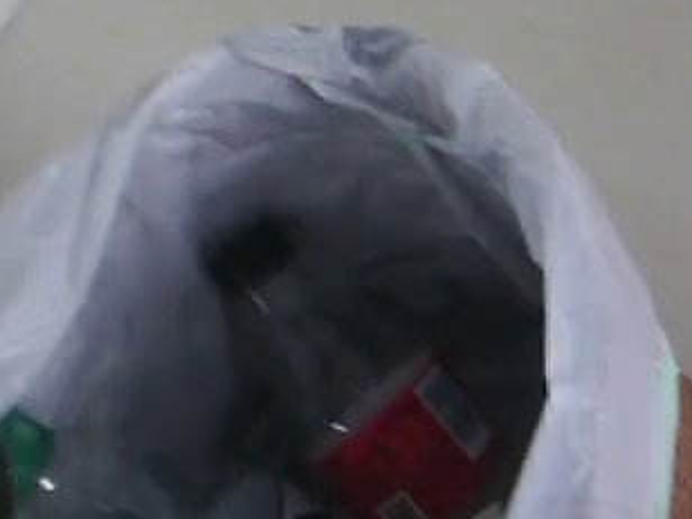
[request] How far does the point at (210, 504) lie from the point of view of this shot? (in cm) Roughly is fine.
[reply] 49 centimeters
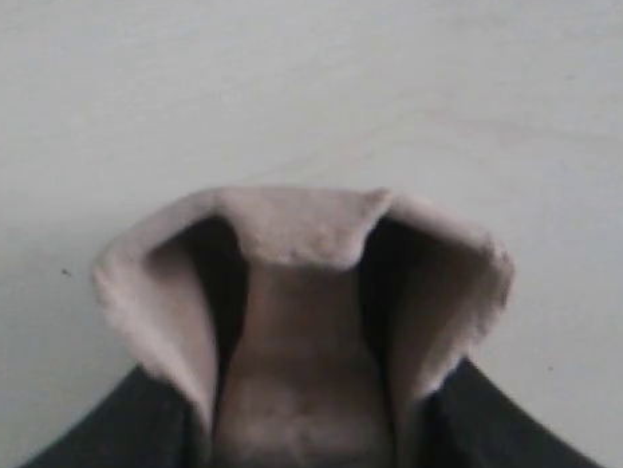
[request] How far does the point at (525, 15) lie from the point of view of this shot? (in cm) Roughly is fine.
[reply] 13 centimeters
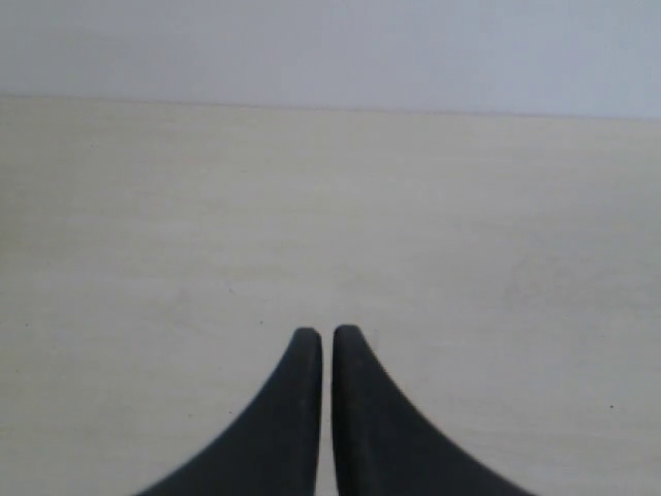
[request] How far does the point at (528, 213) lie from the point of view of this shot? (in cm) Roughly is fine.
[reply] 47 centimeters
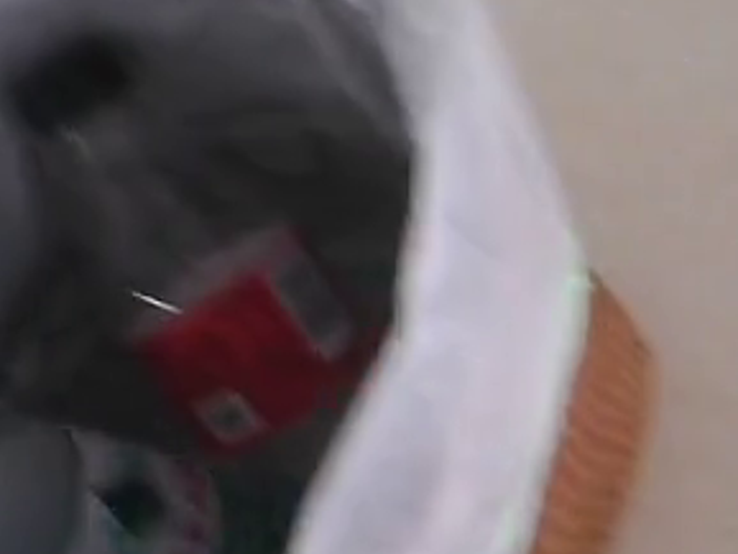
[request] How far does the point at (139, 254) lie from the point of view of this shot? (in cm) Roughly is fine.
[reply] 44 centimeters
